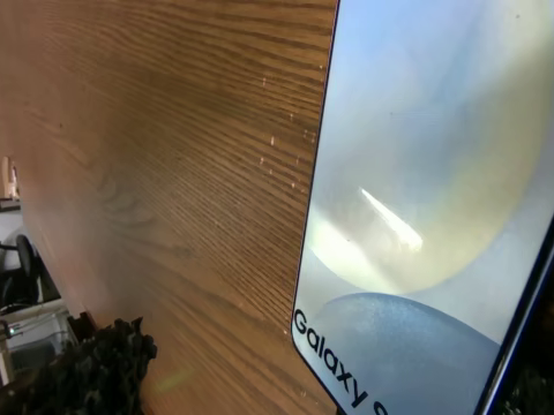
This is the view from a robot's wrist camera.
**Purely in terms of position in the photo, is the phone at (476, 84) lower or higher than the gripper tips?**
The phone at (476, 84) is higher in the photo.

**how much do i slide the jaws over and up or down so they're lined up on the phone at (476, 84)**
Go 3.4 centimeters to the right and 6.2 centimeters up.

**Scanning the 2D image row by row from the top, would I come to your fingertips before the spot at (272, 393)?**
Yes.

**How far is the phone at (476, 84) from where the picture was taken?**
Approximately 7.8 centimeters.

